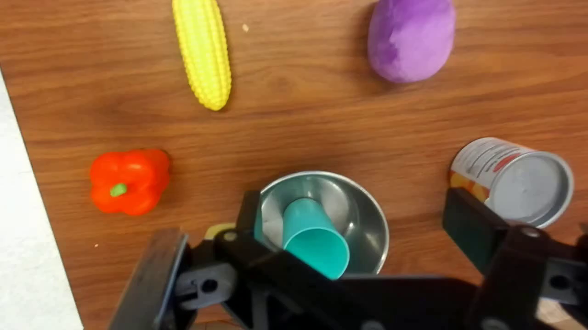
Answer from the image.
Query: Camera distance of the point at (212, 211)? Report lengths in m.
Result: 0.303 m
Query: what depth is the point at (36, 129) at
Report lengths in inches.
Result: 10.6 in
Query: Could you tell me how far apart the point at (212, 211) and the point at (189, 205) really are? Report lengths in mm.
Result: 21 mm
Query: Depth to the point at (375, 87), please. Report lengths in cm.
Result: 28.4 cm
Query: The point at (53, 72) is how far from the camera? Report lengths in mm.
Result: 259 mm
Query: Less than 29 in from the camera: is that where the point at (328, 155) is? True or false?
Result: true
